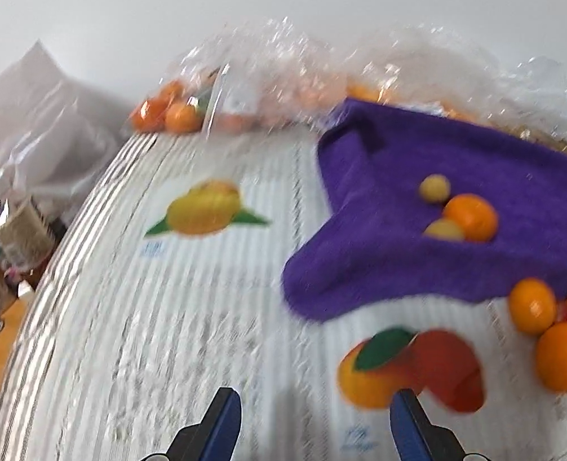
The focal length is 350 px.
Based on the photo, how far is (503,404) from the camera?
5.53 inches

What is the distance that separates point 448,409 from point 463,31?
421mm

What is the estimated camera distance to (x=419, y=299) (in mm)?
194

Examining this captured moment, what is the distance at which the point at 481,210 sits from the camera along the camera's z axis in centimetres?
21.2

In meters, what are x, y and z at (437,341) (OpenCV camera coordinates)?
(0.085, 0.059, 0.171)

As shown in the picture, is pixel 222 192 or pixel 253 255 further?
pixel 222 192

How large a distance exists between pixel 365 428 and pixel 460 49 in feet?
1.363

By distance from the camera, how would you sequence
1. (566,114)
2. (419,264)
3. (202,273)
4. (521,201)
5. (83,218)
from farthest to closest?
(566,114) → (521,201) → (83,218) → (202,273) → (419,264)

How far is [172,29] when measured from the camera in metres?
0.399

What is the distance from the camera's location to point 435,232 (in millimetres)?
203

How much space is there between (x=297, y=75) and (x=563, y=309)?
31.1cm

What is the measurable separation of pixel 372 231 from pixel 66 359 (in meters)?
0.186

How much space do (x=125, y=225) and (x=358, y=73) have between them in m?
0.282

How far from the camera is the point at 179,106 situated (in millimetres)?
338

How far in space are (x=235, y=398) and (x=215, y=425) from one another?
0.022 m

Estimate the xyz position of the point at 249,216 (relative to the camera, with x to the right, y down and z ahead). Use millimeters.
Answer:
(-24, -10, 247)

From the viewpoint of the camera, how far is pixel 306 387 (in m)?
0.153

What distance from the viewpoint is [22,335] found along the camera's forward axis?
0.171m

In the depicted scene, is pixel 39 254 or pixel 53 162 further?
pixel 53 162

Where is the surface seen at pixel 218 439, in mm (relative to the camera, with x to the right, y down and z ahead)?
(-20, 57, 83)

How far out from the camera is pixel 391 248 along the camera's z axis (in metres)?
0.179

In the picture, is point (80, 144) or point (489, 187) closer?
point (489, 187)

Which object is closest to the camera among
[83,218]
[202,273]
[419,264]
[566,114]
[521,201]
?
[419,264]
